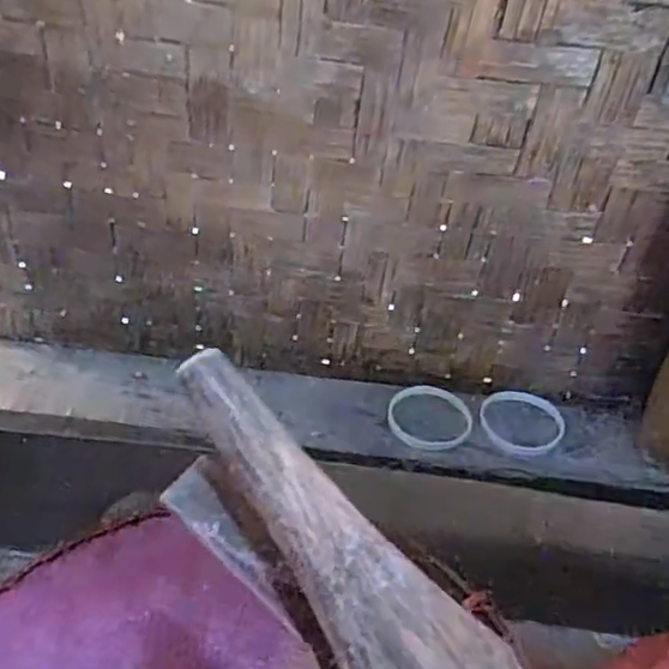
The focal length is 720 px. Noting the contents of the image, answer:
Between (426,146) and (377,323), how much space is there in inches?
8.54

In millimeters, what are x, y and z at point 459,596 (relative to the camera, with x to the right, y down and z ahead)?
(87, 181, 501)

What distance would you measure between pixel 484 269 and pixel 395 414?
0.185m

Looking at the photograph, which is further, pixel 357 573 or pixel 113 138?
pixel 113 138

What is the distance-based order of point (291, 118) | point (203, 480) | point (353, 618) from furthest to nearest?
point (291, 118)
point (203, 480)
point (353, 618)

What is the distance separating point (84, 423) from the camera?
75.9cm

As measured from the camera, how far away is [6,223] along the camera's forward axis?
0.736 metres

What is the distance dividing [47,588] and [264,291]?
1.214ft

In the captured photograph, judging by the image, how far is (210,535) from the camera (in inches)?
11.50

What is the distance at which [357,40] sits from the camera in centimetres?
56.1

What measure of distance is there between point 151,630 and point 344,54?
44.1 cm

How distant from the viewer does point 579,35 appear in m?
0.545

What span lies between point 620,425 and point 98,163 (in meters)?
0.605

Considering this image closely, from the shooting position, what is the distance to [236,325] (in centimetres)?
79.8

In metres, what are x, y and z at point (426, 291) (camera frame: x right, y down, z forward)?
(0.093, -0.043, 0.736)

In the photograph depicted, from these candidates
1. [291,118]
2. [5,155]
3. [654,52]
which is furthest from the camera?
[5,155]

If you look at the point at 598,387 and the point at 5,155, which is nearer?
the point at 5,155

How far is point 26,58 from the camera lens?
1.998 ft

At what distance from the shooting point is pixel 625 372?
0.782m

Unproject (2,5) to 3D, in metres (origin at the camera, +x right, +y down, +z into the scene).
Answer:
(-0.264, -0.262, 0.578)

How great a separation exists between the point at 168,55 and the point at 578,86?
1.080 feet

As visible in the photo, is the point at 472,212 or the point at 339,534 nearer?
the point at 339,534

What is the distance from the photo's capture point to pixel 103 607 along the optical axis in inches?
18.61
